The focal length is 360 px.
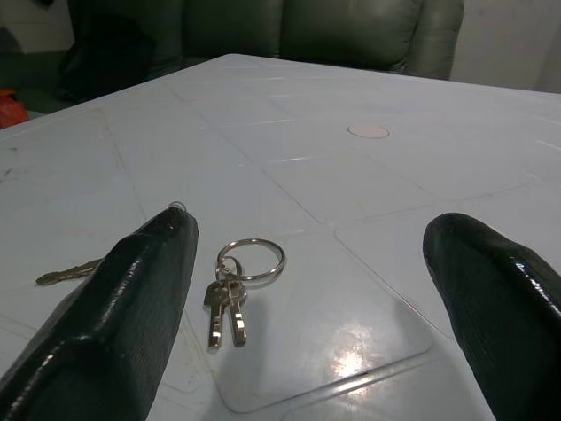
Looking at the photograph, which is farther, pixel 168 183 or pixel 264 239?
pixel 168 183

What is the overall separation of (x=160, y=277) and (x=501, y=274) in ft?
0.223

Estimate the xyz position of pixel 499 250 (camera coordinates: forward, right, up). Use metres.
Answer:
(0.074, 0.045, -0.008)

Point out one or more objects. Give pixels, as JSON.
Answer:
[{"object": "ring", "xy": [251, 260]}]

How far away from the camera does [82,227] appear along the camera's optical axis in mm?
240

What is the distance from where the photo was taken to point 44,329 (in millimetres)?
57

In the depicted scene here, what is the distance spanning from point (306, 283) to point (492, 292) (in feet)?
0.438

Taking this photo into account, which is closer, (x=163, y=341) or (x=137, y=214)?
(x=163, y=341)

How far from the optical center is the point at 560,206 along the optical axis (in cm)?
29.1

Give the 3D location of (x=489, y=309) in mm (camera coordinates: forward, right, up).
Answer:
(74, 43, -20)

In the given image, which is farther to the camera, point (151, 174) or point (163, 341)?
point (151, 174)

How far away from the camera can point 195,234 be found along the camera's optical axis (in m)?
0.108

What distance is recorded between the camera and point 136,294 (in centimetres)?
6.4

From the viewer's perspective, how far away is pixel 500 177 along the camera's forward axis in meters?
0.333

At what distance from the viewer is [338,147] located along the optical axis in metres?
0.381

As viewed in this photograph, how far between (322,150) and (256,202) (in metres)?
0.126

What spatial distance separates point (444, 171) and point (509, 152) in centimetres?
11.4

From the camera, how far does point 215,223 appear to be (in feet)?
0.815
